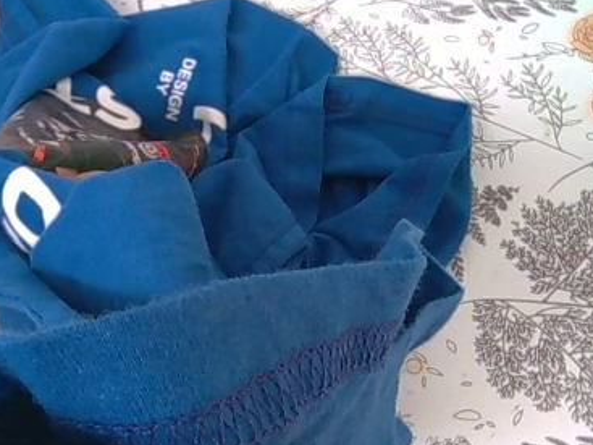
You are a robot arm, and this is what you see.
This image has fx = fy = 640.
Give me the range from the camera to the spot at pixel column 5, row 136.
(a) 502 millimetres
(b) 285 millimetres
(b)
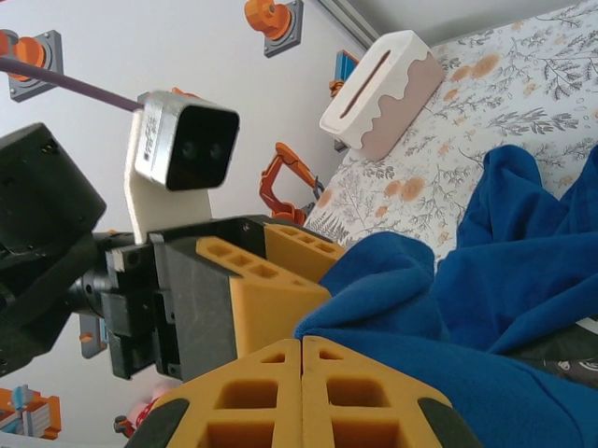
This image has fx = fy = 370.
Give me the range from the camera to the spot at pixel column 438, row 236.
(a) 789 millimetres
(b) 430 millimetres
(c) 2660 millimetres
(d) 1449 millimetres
(b)
